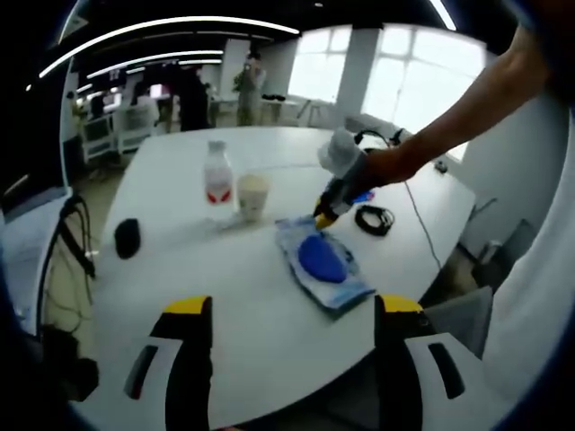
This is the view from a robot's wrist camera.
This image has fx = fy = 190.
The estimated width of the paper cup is 55 mm.
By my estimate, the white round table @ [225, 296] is 257 mm from the camera.
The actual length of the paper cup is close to 98 mm.
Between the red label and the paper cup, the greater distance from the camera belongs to the paper cup.
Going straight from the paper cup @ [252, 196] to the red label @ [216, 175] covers 84 mm.
